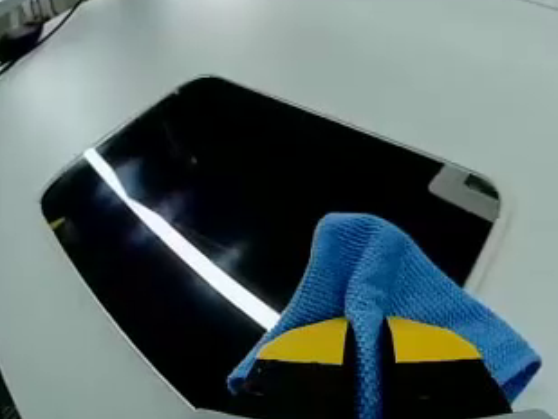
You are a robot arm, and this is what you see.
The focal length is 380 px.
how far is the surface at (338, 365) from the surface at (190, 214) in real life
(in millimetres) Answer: Around 120 millimetres
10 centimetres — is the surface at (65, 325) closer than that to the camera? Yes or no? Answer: No
